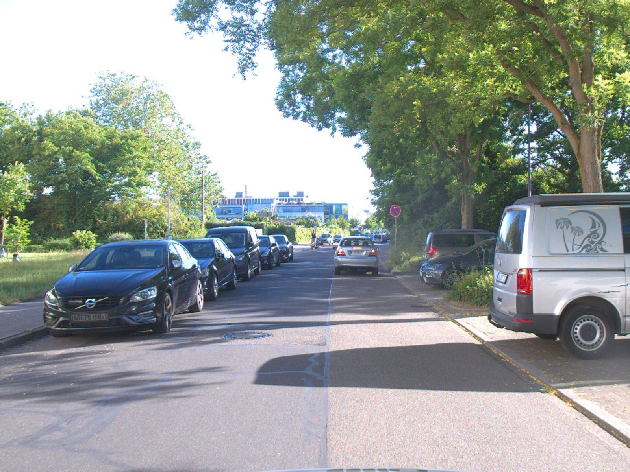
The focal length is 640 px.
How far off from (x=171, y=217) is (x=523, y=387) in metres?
54.0

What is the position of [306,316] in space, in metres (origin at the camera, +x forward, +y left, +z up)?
(12.05, 0.16, -1.45)

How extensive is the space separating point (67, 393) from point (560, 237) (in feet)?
19.7

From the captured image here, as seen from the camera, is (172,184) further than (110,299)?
Yes

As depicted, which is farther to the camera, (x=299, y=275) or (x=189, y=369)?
(x=299, y=275)

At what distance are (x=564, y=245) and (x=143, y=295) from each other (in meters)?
6.13

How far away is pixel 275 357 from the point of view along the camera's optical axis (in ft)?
26.4

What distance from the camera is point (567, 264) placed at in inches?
311

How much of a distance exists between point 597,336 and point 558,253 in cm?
109

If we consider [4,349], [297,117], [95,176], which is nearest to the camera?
[4,349]

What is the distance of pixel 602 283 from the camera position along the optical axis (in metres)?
7.84

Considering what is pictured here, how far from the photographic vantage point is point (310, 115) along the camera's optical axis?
2838 cm

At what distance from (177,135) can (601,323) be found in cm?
5597

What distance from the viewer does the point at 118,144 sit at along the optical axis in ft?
167

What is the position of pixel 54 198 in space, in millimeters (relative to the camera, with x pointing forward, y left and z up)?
(56596, 22759, 3142)

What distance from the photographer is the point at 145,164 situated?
177 ft

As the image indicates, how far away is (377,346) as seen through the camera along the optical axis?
8811 millimetres

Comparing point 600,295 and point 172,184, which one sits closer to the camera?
point 600,295

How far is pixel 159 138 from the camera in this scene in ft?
188

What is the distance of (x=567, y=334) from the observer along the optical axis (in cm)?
789

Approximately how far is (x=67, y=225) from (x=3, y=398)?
49351mm

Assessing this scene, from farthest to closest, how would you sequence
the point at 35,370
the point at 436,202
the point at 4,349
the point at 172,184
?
the point at 172,184 → the point at 436,202 → the point at 4,349 → the point at 35,370

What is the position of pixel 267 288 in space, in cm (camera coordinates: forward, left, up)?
(1840, 137, -143)
